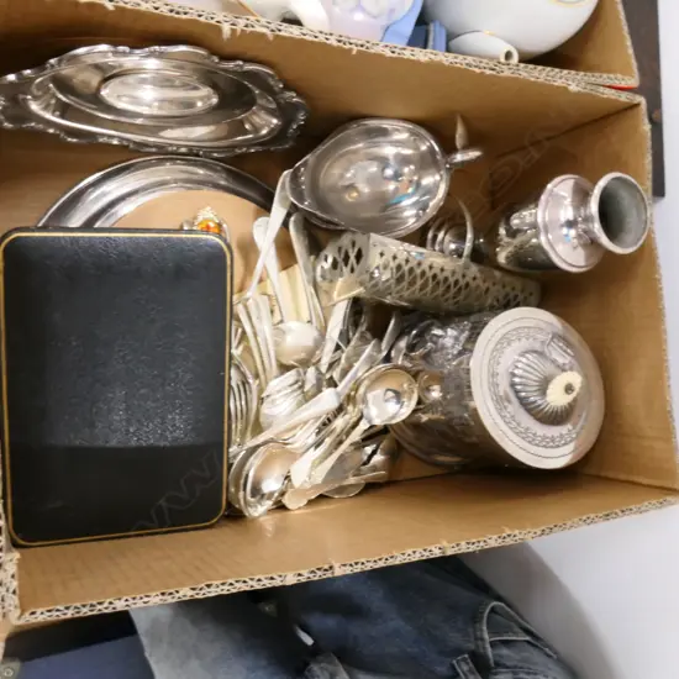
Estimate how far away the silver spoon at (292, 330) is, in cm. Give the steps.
Edge pixels: (268, 217), (295, 366)
Actual size parallel to the image plane ≈ 13.1 cm
Size in the image = √((295 − 268)² + (366 − 217)²) = 151 px
Focal length ≈ 840 px
Depth = focal length × actual size ÷ size in the image = 840 × 13.1 ÷ 151 = 72.9 cm
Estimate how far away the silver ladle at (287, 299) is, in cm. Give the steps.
Edge pixels: (268, 217), (296, 367)
Actual size parallel to the image plane ≈ 13.1 cm
Size in the image = √((296 − 268)² + (367 − 217)²) = 153 px
Depth = focal length × actual size ÷ size in the image = 840 × 13.1 ÷ 153 = 71.9 cm
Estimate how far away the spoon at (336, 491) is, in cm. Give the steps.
Edge pixels: (281, 499), (386, 479)
Actual size parallel to the image plane ≈ 9.9 cm
Size in the image = √((386 − 281)² + (499 − 479)²) = 107 px
Depth = focal length × actual size ÷ size in the image = 840 × 9.9 ÷ 107 = 77.7 cm
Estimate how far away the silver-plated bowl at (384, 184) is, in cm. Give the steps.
Edge pixels: (290, 198), (481, 150)
Actual size parallel to the image plane ≈ 17.5 cm
Size in the image = √((481 − 290)² + (198 − 150)²) = 197 px
Depth = focal length × actual size ÷ size in the image = 840 × 17.5 ÷ 197 = 74.6 cm
